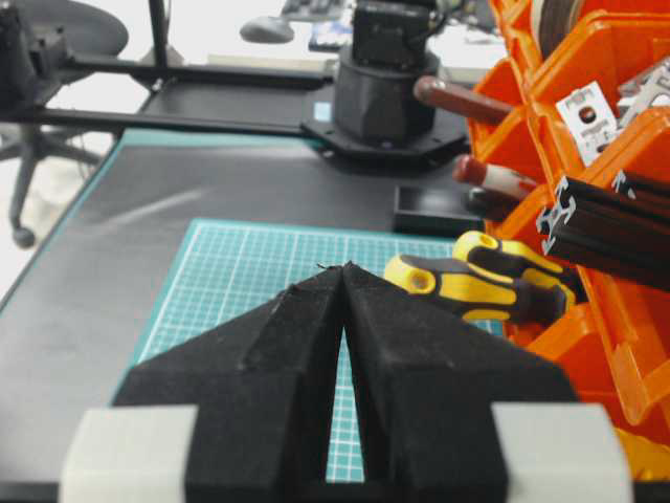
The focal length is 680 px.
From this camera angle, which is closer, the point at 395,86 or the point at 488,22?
the point at 395,86

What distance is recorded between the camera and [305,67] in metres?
1.058

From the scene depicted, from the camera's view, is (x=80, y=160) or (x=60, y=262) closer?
(x=60, y=262)

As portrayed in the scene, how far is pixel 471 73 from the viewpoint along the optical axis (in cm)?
105.5

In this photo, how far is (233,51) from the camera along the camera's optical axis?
41.86 inches

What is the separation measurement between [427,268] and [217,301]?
0.290 m

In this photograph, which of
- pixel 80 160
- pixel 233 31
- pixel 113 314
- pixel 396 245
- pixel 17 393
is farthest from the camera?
pixel 80 160

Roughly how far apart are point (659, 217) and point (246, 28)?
1.009 m

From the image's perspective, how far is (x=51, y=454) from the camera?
1.481ft

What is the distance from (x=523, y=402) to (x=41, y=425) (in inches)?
18.26

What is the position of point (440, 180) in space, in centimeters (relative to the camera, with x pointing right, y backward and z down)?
(11.6, -72.2, -8.5)

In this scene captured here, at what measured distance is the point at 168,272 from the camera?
1.951 feet

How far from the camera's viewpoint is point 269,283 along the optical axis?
23.09 inches

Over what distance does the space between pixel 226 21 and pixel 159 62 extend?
303 mm

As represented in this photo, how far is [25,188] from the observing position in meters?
1.694

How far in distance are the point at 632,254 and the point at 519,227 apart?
0.164 metres

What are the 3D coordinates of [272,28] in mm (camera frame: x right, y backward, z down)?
(-96, -1116, -381)

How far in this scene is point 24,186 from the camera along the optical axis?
169.2cm

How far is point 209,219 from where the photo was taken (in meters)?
0.656

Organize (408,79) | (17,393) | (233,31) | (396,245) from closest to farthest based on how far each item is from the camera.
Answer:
(17,393)
(396,245)
(408,79)
(233,31)

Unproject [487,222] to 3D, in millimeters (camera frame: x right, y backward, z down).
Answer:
(96, -417, -24)

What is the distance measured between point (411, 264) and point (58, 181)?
5.869ft

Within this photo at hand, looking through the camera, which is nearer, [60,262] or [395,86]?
[60,262]
